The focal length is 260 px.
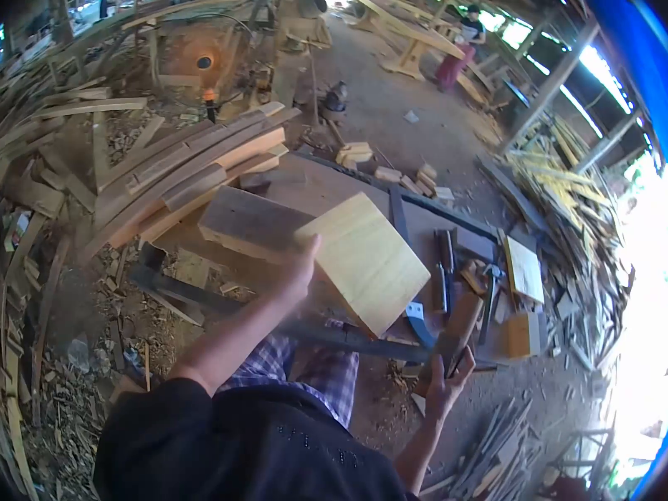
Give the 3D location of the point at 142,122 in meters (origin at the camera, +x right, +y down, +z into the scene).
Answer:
(-1.370, -0.932, 1.296)

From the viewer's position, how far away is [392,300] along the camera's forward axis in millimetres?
476

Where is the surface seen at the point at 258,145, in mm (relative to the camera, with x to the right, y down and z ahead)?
(-202, -284, 632)

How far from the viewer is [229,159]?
580 millimetres

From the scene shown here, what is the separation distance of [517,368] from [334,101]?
2.367 m

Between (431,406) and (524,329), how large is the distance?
1.757 feet

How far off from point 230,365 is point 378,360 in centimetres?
104.1

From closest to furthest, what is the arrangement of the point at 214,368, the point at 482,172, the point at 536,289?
the point at 214,368 → the point at 536,289 → the point at 482,172

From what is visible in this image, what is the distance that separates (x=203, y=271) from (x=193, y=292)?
0.647m

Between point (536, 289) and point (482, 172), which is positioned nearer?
point (536, 289)

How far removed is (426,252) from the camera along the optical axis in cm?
68.6

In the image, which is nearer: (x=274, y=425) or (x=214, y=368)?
(x=274, y=425)

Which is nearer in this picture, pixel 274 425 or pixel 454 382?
pixel 274 425

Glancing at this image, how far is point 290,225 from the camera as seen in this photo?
0.543m

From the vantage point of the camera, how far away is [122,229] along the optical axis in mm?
439

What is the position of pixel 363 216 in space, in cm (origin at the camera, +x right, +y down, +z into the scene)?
(6.2, -7.1, 52.9)

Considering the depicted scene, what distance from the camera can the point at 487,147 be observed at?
2.538 meters

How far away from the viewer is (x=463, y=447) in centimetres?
105.1

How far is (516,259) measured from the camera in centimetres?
75.2

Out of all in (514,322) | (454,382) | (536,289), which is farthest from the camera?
(536,289)

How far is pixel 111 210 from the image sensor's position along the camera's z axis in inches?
16.89

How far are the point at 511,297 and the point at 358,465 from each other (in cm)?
78.2

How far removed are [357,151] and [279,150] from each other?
3.479 feet
